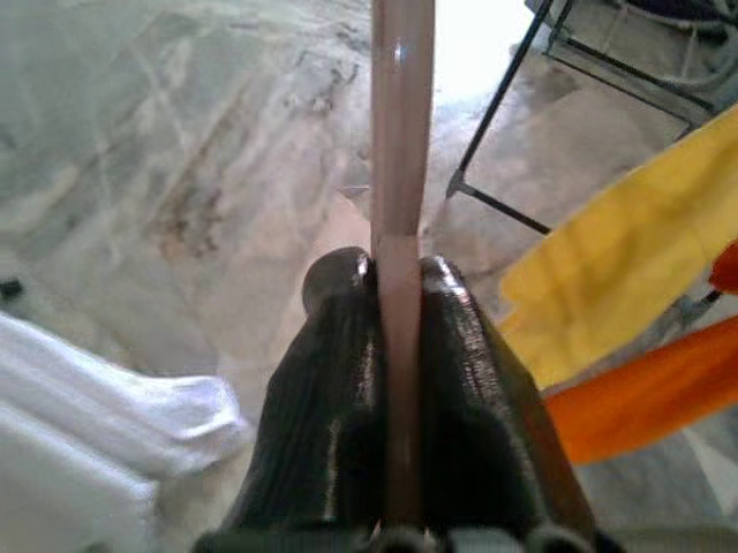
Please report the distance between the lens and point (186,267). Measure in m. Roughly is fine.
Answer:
0.85 m
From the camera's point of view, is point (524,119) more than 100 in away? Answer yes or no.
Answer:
No
